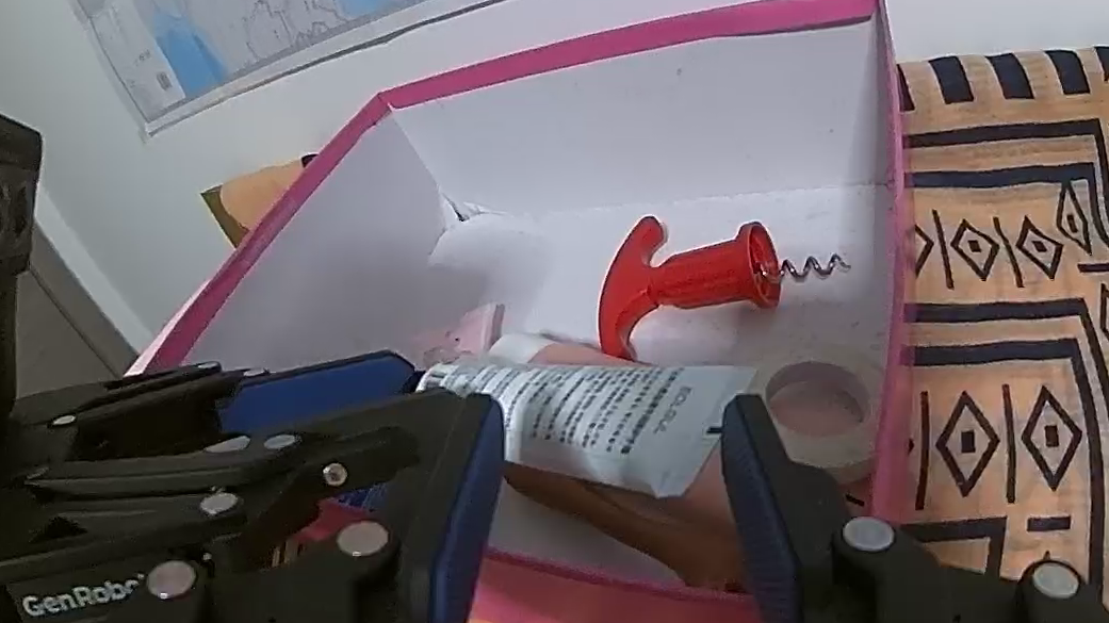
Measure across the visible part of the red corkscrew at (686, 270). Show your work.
Actual size ≈ 8.5 cm
Endpoints: (598, 303), (771, 239)
Apparent size = √((771 − 598)² + (303 − 239)²) = 184 px
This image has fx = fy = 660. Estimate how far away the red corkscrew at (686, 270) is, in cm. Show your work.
Distance = focal length × actual size / apparent size = 660 × 8.5 / 184 = 30.5 cm
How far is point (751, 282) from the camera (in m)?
0.27
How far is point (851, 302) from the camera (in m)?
0.26
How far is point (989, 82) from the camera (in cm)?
25.6
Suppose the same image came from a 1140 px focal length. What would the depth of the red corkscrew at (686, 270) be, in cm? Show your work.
Distance = focal length × actual size / apparent size = 1140 × 8.5 / 184 = 52.7 cm
